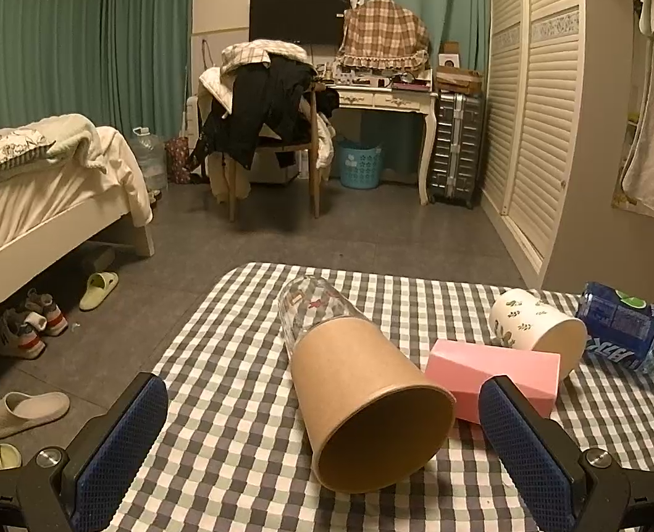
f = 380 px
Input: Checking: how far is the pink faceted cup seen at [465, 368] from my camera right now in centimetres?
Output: Maybe 24.1 cm.
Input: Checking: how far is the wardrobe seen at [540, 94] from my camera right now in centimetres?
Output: Maybe 141.6 cm.
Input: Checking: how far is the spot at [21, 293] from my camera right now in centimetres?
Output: Maybe 101.6 cm.
